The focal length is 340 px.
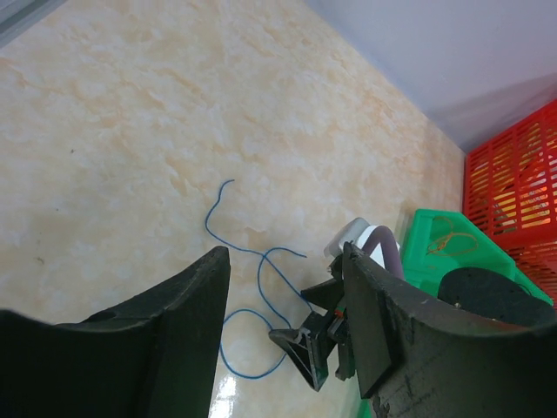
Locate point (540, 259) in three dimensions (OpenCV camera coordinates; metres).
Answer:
(0.427, 0.082, 0.556)

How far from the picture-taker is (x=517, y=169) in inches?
23.93

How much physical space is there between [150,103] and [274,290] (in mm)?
264

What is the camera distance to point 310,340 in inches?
10.89

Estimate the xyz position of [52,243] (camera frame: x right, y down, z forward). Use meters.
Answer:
(-0.207, 0.030, 0.303)

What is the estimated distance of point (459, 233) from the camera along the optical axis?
1.769 feet

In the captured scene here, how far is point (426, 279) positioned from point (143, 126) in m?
0.416

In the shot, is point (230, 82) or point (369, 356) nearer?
point (369, 356)

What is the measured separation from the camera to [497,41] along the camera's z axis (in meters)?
0.586

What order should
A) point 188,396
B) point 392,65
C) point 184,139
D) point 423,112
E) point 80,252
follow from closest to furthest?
point 188,396 → point 80,252 → point 184,139 → point 392,65 → point 423,112

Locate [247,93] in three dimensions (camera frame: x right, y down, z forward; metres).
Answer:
(-0.050, -0.164, 0.479)

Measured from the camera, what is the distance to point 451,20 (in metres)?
0.582

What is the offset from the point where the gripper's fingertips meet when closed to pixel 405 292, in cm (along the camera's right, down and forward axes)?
(3.2, 0.3, -5.8)

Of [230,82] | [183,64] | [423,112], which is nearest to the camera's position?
[183,64]

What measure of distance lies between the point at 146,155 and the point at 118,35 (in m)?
0.157

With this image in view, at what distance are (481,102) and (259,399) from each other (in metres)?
0.680

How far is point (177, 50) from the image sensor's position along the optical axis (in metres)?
0.440

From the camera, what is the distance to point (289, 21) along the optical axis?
22.80 inches

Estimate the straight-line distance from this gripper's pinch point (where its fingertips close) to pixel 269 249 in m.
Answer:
0.273

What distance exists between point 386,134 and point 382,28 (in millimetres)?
200

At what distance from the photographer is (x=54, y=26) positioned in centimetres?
36.4

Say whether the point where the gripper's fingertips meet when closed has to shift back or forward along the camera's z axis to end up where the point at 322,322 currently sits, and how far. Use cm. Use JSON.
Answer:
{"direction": "forward", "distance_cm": 13.1}

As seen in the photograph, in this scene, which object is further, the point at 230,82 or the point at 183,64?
the point at 230,82

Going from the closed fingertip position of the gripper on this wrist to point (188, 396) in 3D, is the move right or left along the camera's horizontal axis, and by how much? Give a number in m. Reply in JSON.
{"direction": "left", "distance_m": 0.026}

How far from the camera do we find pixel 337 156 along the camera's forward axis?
1.765 feet

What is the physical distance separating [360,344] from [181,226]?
0.964 ft
